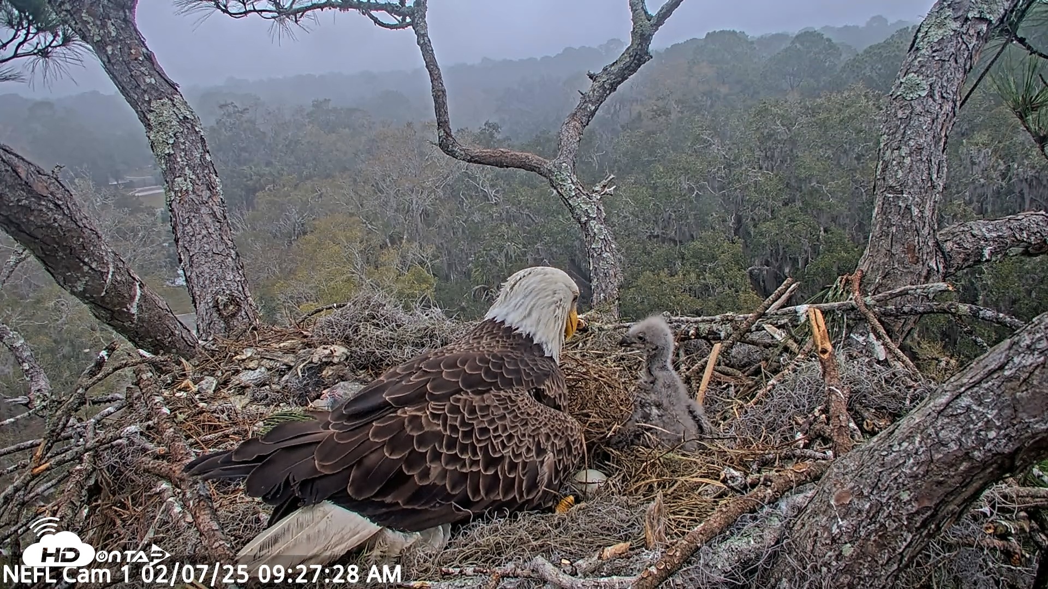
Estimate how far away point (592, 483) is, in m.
2.715
